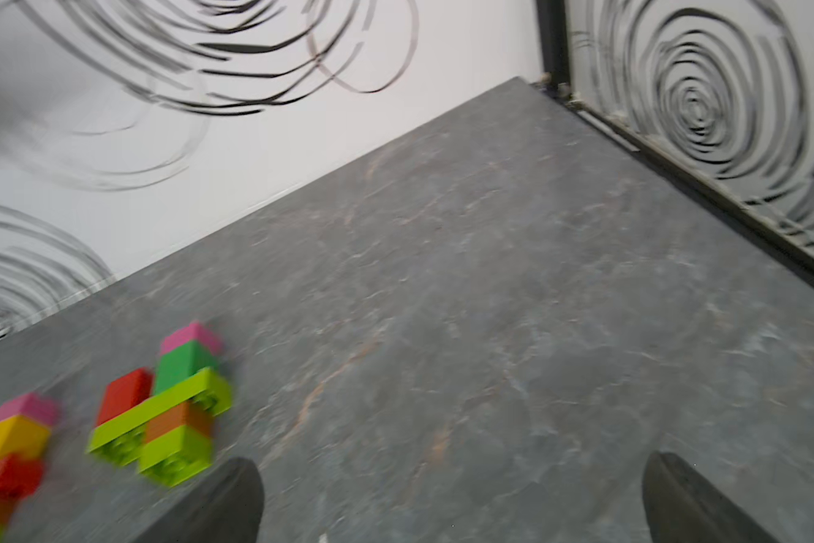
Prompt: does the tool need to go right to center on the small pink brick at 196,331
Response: no

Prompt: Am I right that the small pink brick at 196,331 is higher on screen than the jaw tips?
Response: yes

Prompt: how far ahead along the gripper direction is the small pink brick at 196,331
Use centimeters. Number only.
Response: 22.7

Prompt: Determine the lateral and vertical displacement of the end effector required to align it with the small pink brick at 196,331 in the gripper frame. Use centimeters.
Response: 22.8 to the left; 14.0 down

